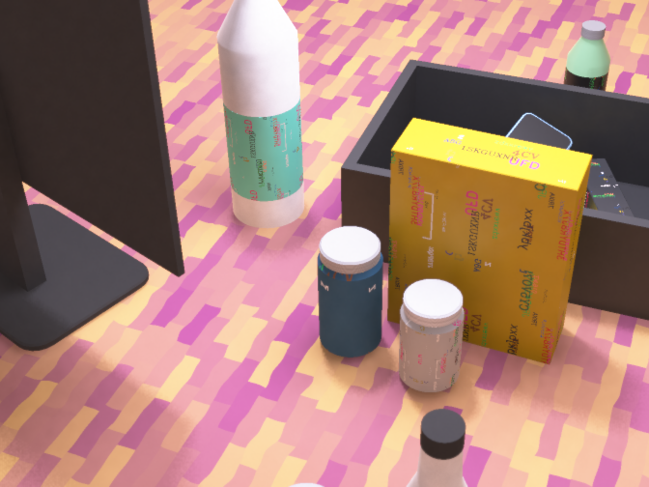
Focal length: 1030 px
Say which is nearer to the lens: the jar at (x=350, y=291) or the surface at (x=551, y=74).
The jar at (x=350, y=291).
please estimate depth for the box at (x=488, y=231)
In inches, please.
38.6 inches.
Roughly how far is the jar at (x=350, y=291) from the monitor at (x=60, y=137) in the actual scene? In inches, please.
12.2 inches.
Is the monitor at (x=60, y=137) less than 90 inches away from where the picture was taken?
Yes.
